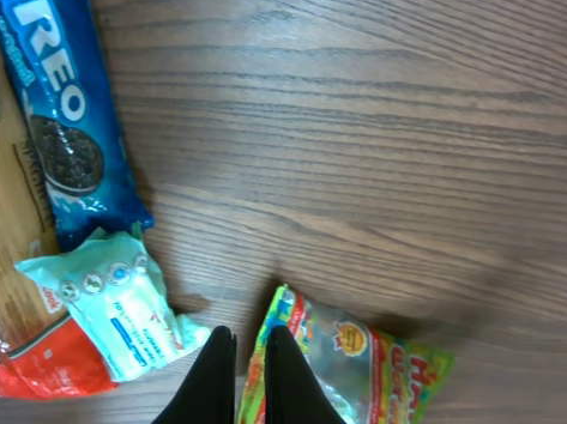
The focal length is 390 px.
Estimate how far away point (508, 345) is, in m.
0.36
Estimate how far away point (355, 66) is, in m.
0.24
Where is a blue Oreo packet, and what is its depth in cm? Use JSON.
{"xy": [41, 20], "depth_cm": 17.8}
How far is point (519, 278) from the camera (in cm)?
32.8
